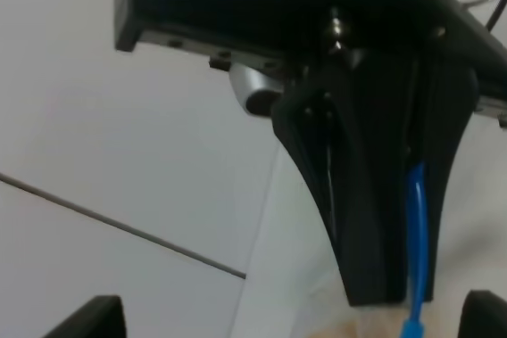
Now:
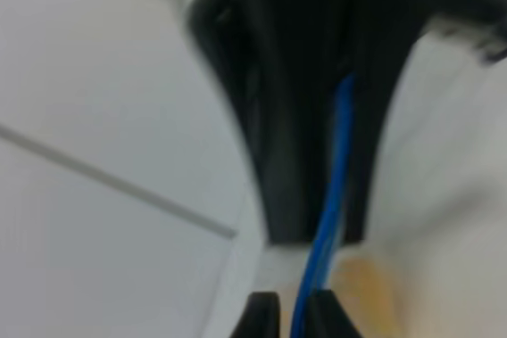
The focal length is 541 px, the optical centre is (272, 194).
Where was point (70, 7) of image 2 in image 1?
[77, 80]
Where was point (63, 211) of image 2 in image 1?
[75, 273]
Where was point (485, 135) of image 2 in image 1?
[474, 190]
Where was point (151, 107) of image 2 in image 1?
[155, 168]
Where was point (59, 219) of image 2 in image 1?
[71, 281]
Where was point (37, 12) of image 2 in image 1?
[46, 87]
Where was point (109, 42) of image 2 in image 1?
[114, 110]
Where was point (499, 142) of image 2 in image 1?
[488, 197]
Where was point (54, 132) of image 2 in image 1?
[64, 198]
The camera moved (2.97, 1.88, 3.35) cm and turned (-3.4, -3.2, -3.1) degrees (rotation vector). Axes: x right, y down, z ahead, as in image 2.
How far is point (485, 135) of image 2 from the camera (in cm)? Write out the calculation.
Match in image 1: (474, 190)
Lens distortion: small
Corrected for the turn = (474, 190) rotated by (3.4, 3.2, 3.1) degrees = (510, 169)
Shift in y = 169 − 135 = 34 px
Pixels from centre = 169 − 194 = -25 px
Depth = (focal length × move down − pixels from centre × move ahead) / shift = (541 × 1.88 − (-25) × 3.35) / 34 = (1017.08 − (-83.75)) / 34 = 1100.83 / 34 = 32.4 cm
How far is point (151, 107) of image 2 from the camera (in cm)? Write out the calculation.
Match in image 1: (155, 168)
Lens distortion: small
Corrected for the turn = (155, 168) rotated by (3.4, 3.2, 3.1) degrees = (188, 131)
Shift in x = 188 − 151 = 37 px
Pixels from centre = 188 − 272 = -84 px
Depth = (focal length × move right − pixels from centre × move ahead) / shift = (541 × 2.97 − (-84) × 3.35) / 37 = (1606.77 − (-281.4)) / 37 = 1888.17 / 37 = 51.0 cm
